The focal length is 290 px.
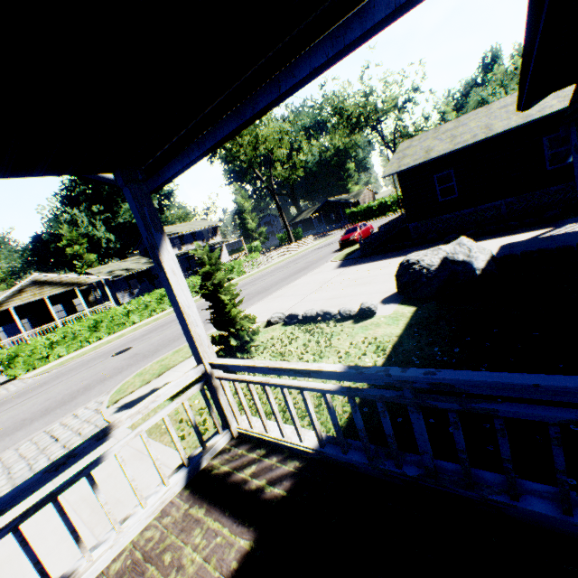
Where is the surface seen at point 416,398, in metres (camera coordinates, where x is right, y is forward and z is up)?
(0.93, 2.10, -0.80)

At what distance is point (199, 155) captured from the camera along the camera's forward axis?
316 cm

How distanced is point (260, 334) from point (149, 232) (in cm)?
784

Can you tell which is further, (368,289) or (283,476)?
(368,289)

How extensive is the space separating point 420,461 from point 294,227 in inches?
3063

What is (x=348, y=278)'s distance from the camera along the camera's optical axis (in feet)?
48.4

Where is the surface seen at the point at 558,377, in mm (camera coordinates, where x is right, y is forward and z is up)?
(1490, 1598, -492)

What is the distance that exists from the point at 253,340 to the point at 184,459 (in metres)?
5.02

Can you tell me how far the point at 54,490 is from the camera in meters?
2.45

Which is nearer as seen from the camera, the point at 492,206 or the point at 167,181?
the point at 167,181

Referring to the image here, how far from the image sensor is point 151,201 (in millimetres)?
3314

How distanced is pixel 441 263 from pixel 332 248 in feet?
69.0

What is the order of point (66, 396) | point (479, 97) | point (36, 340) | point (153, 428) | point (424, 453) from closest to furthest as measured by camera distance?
point (424, 453)
point (153, 428)
point (66, 396)
point (36, 340)
point (479, 97)

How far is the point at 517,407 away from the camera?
1749 mm

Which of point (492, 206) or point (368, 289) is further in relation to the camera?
point (492, 206)

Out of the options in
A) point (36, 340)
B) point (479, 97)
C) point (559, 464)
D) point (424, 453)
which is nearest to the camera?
point (559, 464)

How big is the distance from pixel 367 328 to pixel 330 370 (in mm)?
6048

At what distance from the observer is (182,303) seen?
3457mm

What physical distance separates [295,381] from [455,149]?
17.5 m

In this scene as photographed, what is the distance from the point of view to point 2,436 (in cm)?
922

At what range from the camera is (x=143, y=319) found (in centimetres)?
2325

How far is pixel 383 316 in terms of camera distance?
8633 millimetres

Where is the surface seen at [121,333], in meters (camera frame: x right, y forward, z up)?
(-11.96, 20.62, -3.19)
